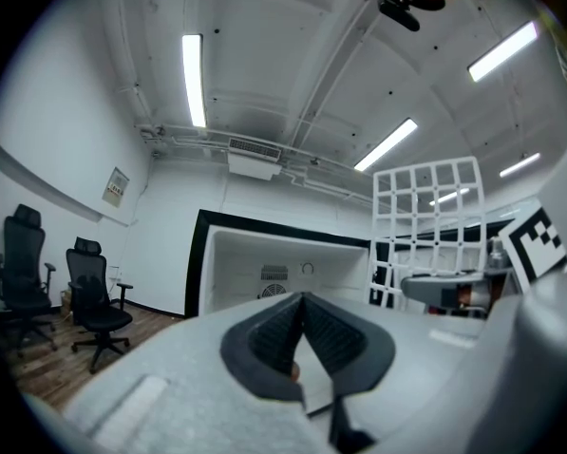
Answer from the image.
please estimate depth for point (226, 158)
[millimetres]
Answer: 2780 millimetres
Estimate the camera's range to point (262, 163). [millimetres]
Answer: 2418 millimetres
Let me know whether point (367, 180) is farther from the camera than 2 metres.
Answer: Yes
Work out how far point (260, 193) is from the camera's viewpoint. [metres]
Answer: 2.908 metres
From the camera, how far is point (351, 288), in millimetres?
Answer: 366 millimetres
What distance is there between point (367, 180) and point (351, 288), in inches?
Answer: 148.9 inches
